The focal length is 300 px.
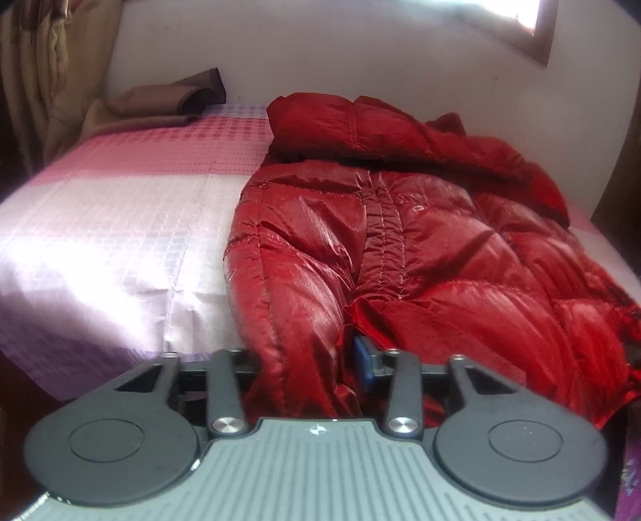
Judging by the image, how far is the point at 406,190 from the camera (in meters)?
0.297

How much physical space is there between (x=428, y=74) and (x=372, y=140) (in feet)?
1.452

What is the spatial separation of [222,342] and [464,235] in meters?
0.218

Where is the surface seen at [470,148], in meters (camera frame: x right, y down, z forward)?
(0.215, -0.174, 0.355)

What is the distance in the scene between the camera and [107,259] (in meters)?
0.203

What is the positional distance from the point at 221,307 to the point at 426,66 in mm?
699

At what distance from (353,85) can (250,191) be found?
498 mm

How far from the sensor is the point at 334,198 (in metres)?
0.268

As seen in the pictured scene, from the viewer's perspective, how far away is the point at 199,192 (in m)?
0.299

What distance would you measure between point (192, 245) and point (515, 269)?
0.280 m

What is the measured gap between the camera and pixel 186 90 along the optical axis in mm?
480

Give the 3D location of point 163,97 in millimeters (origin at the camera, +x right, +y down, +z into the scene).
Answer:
(-310, -352, 468)

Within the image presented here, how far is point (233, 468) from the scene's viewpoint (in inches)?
1.87

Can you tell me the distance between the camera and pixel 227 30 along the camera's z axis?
1.596ft

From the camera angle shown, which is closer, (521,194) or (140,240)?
(140,240)

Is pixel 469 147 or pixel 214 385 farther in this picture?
pixel 469 147

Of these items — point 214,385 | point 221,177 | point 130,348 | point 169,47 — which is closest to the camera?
point 214,385

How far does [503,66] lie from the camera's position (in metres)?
0.518

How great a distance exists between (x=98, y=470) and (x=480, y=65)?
2.861ft

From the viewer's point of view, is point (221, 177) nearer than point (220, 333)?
No

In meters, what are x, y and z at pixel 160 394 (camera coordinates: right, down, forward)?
(-0.043, 0.033, 0.068)

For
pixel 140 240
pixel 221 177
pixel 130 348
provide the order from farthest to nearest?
pixel 221 177 → pixel 140 240 → pixel 130 348

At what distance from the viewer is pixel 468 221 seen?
0.850 feet
